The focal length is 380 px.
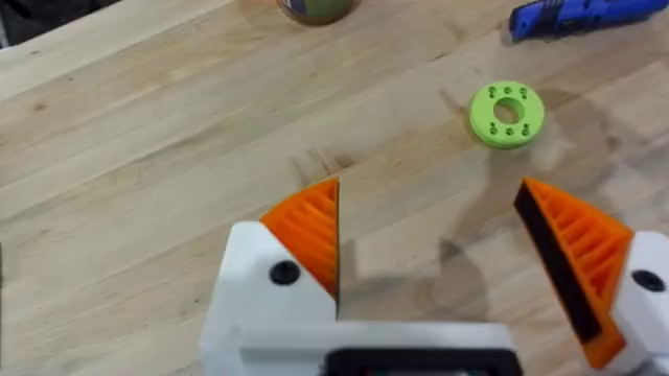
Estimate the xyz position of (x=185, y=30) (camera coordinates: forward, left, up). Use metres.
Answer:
(0.583, 0.223, 0.247)

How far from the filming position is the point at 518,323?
1.444ft

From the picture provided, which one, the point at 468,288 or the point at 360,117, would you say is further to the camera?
the point at 360,117

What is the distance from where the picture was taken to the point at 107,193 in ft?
1.71

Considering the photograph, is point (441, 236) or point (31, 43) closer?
point (441, 236)

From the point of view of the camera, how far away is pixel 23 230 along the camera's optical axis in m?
0.52

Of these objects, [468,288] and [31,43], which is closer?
[468,288]

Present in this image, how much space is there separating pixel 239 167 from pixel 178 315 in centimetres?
20.3

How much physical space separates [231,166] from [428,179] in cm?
26.4

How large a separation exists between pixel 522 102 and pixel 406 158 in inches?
6.47

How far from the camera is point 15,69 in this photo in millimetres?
587

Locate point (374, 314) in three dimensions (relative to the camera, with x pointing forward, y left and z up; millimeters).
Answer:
(454, -52, -147)

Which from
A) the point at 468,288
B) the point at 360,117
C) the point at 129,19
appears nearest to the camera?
the point at 468,288

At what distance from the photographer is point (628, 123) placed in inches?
19.43

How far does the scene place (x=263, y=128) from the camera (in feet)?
1.74

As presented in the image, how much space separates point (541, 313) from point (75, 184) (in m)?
0.62

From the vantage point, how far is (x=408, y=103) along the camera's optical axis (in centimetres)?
52.6

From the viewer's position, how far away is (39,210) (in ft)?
1.71

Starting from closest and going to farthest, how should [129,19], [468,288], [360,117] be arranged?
[468,288] < [360,117] < [129,19]

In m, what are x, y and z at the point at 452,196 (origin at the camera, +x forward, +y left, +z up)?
(0.487, -0.154, -0.006)

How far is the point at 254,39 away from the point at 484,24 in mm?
337

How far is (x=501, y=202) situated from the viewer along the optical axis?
1.575 feet

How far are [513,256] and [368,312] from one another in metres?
0.19
